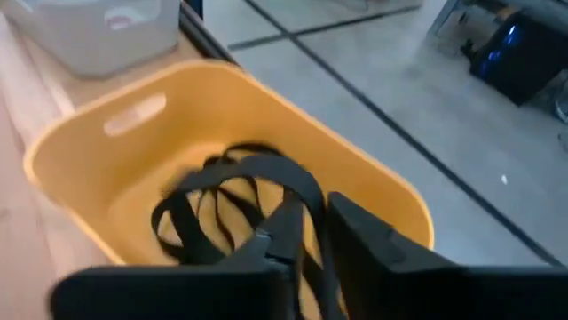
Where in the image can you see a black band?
(235, 190)

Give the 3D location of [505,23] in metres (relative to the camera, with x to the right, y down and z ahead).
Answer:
(1.575, -0.958, 2.024)

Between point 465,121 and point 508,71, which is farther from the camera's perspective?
point 508,71

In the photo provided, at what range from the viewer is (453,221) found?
130.6 centimetres

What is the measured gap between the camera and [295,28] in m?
2.100

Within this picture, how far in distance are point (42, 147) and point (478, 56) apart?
2.786 metres

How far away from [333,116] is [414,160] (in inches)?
19.03

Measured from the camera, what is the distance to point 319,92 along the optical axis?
167.7cm

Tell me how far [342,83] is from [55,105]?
5.546ft

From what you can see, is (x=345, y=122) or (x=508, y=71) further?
(x=508, y=71)

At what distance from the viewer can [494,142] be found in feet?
5.742

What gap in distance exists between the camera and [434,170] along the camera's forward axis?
1488mm

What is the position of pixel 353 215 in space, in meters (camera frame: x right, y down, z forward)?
(0.020, 0.016, 0.083)

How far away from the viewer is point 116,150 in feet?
0.649

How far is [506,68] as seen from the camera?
209.7 cm

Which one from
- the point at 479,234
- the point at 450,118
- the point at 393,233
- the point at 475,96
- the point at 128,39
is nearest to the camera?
the point at 393,233

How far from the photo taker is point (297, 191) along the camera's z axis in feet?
0.349

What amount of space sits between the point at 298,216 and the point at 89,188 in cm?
16.5
